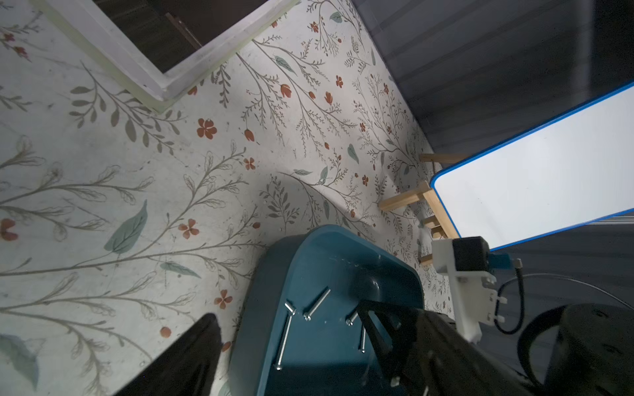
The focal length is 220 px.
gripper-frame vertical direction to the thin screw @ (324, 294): down
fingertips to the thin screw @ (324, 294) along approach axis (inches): 4.7
